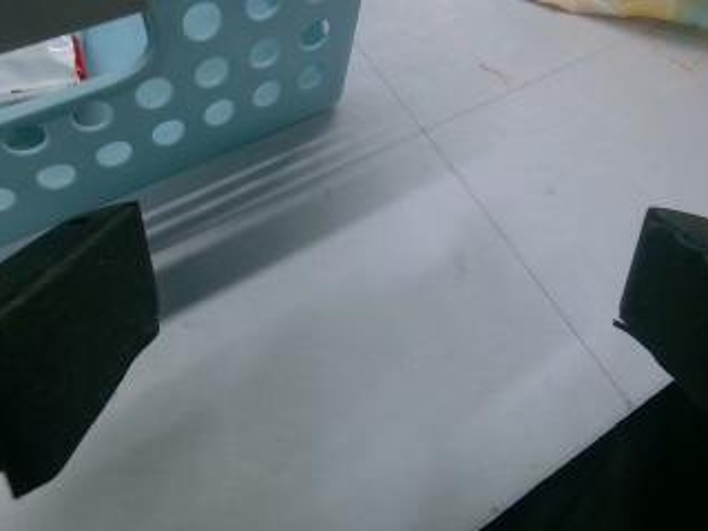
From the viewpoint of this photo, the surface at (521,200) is 161 millimetres away.
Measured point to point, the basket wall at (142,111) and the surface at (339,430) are 95 millimetres apart.
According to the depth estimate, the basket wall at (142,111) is 118 millimetres from the camera.
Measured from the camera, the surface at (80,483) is 115 millimetres away.
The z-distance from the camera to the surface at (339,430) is 126 millimetres.
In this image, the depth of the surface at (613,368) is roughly 141 millimetres.
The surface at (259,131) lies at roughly 155 millimetres from the camera.
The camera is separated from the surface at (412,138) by 166 millimetres.
